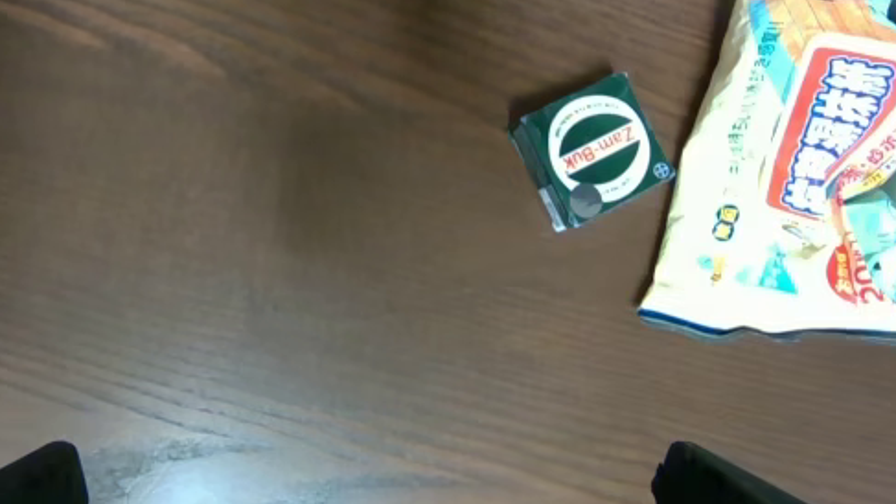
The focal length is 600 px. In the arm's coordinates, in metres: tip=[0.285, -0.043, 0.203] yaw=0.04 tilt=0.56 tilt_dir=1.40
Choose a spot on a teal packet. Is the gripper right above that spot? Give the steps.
Teal packet: at (587, 144)
Going straight down, the gripper lands at: (307, 369)
Error right in the image ≈ 0.139 m
Error up in the image ≈ 0.117 m
Image right, in the arm's axes = (cos(yaw), sin(yaw)) = (cos(0.04), sin(0.04)) = (0.999, 0.040)
Image up, in the arm's axes = (-sin(yaw), cos(yaw)) = (-0.040, 0.999)
Move = error right × image right + error up × image up = 0.139 × (0.999, 0.040) + 0.117 × (-0.040, 0.999) = (0.134, 0.122) m
Target = tip + move = (0.285, -0.043) + (0.134, 0.122) = (0.419, 0.079) m
Length of the move = √(0.134² + 0.122²) = 0.181 m
Lined up (within 0.02 m)? 0.181 ≥ 0.02, so no
